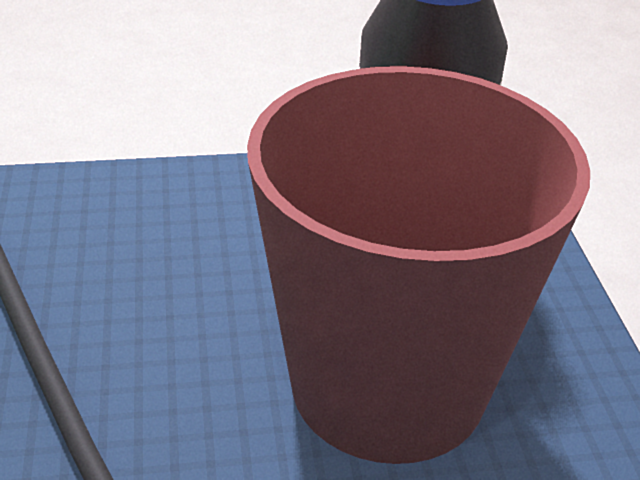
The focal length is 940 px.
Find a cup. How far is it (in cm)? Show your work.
Location: (413, 184)
Opposite edges: (300, 412), (461, 74)
Span in the image = √((461 - 300)² + (412 - 74)²) = 374 px
Physical span ≈ 10.1 cm
Distance = focal length · physical span / span in the image = 940 · 10.1 / 374 = 25.4 cm
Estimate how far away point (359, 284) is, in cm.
19.8
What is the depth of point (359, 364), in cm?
21.9
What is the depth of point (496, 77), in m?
0.282
